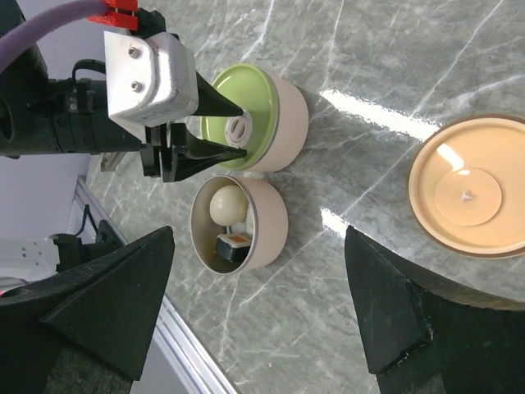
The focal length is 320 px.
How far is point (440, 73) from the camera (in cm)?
28.1
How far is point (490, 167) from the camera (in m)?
0.25
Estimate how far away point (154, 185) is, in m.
0.60
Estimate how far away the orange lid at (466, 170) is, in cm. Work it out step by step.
Physical size ≈ 10.6 cm
Edges: (466, 120), (466, 254)
Apparent size = 254 - 120 = 134 px
Distance from the camera = focal length × physical size / apparent size = 320 × 10.6 / 134 = 25.3 cm
